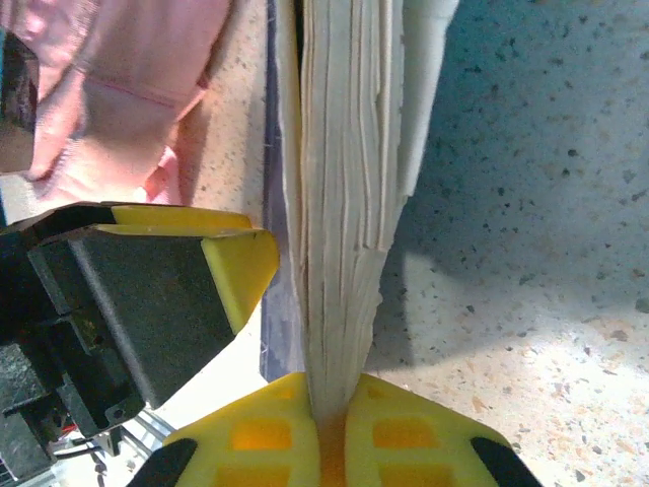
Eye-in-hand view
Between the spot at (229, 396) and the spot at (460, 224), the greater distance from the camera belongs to the spot at (229, 396).
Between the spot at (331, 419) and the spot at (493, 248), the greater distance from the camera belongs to the spot at (493, 248).
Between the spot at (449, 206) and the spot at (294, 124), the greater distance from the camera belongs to the spot at (449, 206).
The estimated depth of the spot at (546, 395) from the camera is 12.1 cm.
